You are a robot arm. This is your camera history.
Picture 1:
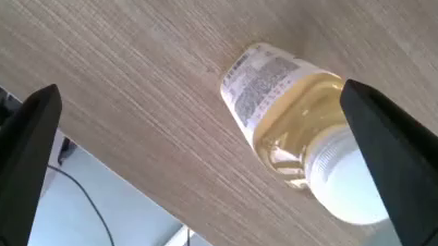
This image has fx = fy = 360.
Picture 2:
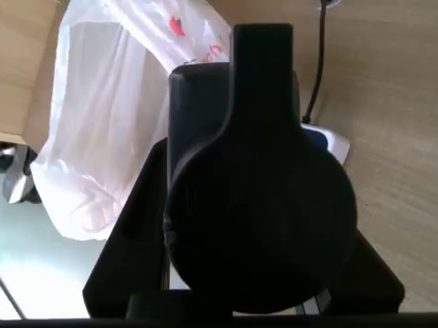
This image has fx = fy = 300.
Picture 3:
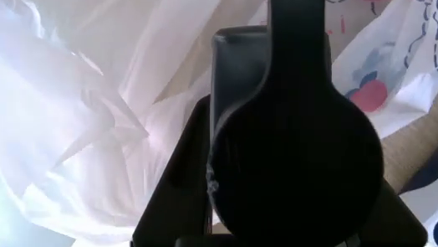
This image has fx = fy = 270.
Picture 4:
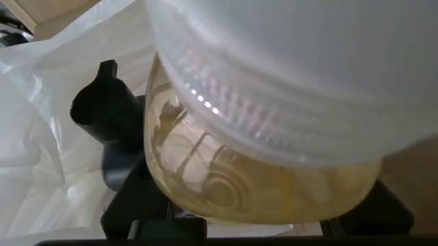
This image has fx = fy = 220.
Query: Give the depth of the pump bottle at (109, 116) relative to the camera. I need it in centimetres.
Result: 10.9 centimeters.
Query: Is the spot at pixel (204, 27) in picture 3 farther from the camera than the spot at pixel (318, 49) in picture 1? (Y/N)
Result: N.
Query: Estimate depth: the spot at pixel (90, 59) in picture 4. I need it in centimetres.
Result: 20.6 centimeters.
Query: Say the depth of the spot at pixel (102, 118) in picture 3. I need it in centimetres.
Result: 16.7 centimeters.
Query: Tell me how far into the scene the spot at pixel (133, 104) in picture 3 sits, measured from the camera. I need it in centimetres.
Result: 19.7 centimeters.
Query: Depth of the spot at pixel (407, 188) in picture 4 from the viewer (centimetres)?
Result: 18.7 centimeters.
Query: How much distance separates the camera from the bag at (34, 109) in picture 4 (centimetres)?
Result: 18.2 centimeters.
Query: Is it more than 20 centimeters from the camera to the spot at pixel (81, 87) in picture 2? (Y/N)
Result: Y.
